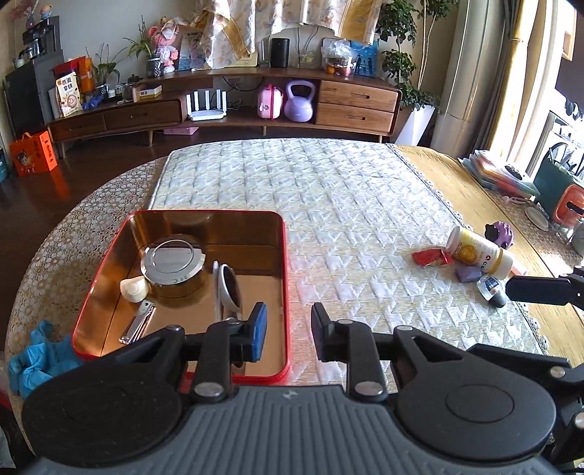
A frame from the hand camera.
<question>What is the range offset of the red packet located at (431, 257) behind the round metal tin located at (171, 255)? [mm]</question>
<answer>49 mm</answer>
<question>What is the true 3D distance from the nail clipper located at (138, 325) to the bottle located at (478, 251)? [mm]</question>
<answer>428 mm</answer>
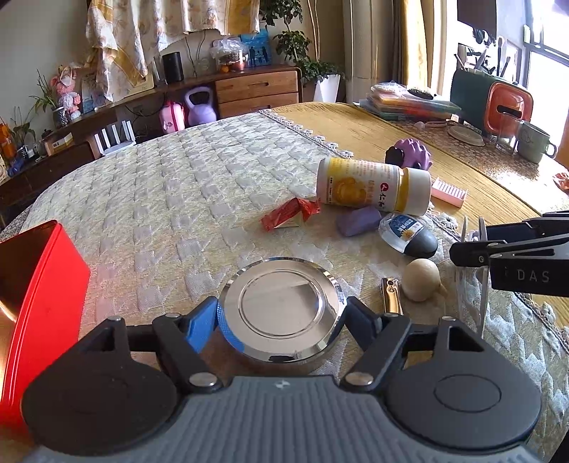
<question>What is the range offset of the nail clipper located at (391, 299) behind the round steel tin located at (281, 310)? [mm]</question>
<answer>28 mm</answer>
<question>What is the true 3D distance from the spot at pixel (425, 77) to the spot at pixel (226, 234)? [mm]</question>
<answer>1758 mm</answer>
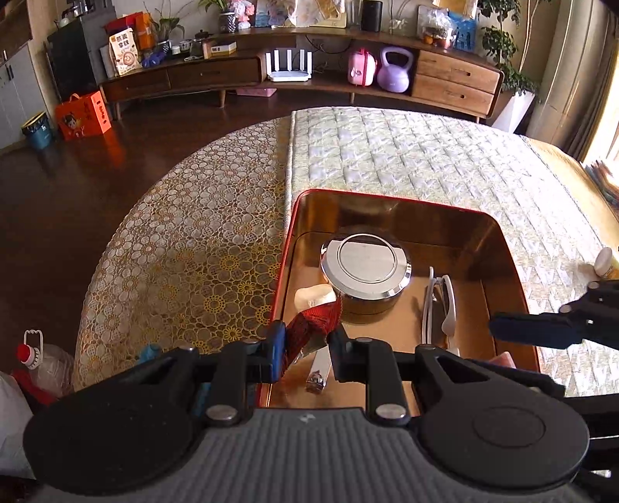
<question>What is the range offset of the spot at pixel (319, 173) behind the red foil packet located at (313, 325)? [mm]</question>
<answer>206 mm</answer>
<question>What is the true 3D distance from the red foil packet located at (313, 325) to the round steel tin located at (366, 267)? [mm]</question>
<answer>96 mm</answer>
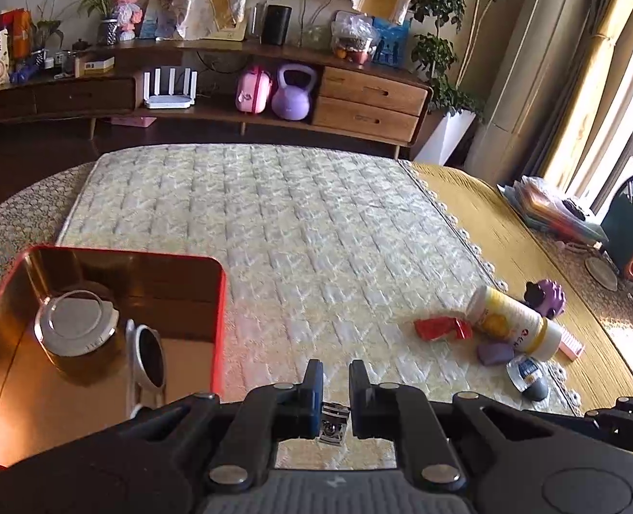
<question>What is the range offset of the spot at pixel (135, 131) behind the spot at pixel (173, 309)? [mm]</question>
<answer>1342 mm</answer>
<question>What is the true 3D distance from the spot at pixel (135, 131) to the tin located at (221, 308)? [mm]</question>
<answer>1795 mm</answer>
